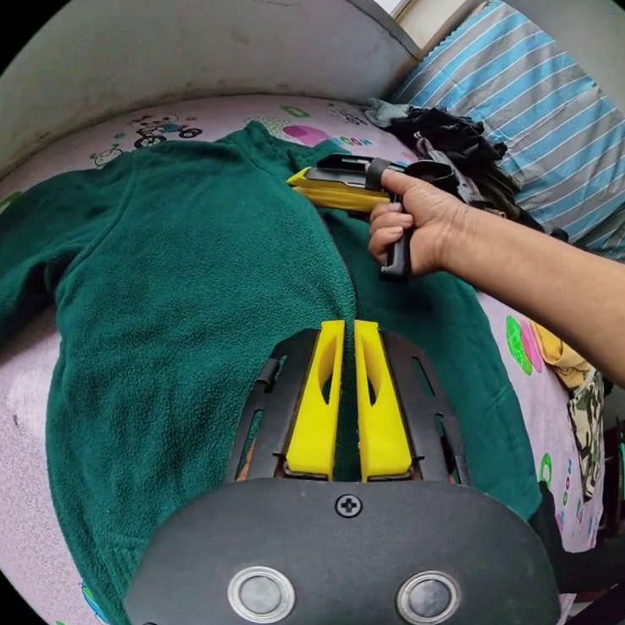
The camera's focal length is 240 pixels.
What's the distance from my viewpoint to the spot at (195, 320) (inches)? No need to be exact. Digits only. 7
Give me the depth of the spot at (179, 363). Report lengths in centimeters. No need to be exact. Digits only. 16
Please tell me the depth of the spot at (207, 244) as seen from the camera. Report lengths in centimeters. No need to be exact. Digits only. 22
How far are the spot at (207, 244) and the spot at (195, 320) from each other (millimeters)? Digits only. 82
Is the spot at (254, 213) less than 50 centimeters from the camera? yes
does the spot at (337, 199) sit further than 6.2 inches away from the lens yes
